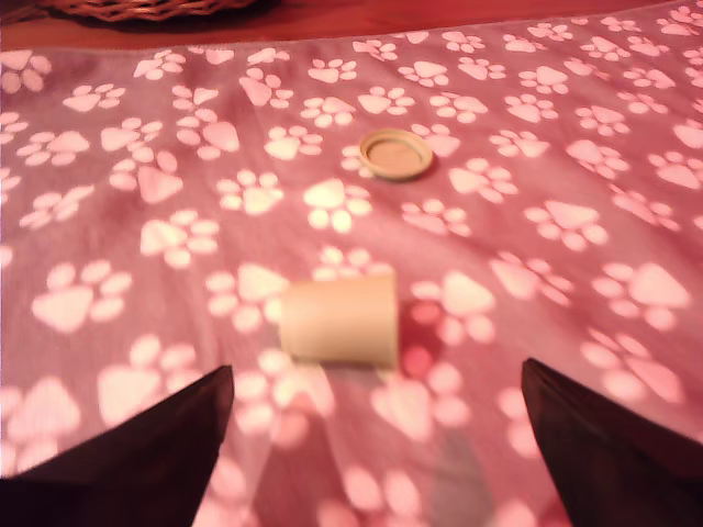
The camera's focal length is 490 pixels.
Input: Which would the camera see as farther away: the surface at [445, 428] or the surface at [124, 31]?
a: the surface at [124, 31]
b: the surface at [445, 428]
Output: a: the surface at [124, 31]
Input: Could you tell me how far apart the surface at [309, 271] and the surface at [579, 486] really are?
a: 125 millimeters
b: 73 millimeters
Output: a: 125 millimeters
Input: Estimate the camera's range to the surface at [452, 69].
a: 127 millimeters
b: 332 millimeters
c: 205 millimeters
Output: b: 332 millimeters
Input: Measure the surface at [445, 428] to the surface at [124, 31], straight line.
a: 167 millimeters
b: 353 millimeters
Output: b: 353 millimeters
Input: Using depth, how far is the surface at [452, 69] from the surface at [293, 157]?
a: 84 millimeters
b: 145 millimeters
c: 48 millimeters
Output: b: 145 millimeters
